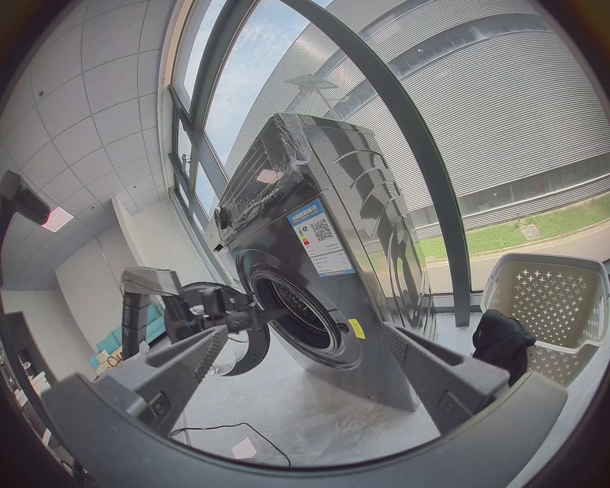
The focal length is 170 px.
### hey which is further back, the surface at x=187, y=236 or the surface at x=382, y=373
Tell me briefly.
Probably the surface at x=187, y=236.

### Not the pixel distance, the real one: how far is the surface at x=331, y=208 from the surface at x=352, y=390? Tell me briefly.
approx 68.4 cm

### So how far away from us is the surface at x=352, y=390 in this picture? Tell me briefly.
Roughly 48.7 cm.

